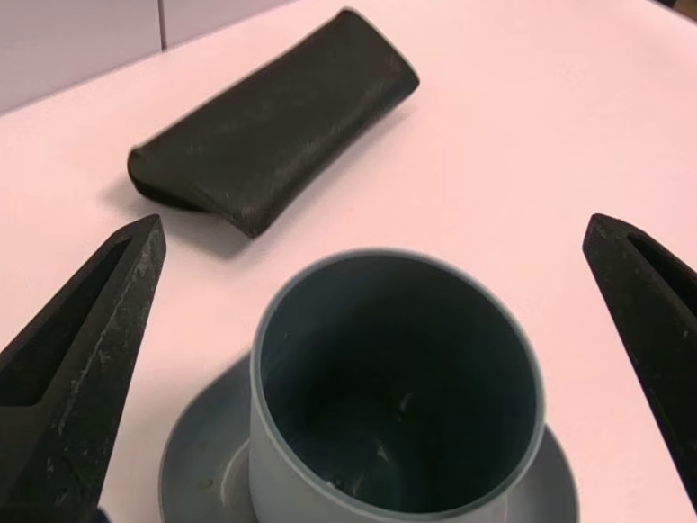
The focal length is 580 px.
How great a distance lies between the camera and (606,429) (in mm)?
263

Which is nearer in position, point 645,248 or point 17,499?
point 17,499

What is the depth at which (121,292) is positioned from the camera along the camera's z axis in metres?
0.095

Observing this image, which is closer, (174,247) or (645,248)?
(645,248)

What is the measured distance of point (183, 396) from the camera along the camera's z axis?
241mm

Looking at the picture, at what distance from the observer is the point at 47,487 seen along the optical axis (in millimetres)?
70

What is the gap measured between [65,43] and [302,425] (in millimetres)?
255

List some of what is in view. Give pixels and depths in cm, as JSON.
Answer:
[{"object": "black pouch", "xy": [278, 120], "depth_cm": 30.5}, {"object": "cup", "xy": [395, 405], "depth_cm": 22.3}, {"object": "dish", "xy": [201, 481], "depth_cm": 20.8}]

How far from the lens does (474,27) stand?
0.456m

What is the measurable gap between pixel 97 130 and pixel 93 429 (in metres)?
0.284

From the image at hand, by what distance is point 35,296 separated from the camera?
0.258 m

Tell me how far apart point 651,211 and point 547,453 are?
0.192 metres

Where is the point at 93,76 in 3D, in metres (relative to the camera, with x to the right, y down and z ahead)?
(-0.159, -0.115, 0.350)

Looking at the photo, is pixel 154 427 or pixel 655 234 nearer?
pixel 154 427

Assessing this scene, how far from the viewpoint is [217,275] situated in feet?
0.920

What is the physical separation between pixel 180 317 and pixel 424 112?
0.692 ft

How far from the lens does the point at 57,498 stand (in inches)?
2.86

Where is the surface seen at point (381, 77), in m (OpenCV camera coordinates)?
(0.019, -0.109, 0.343)
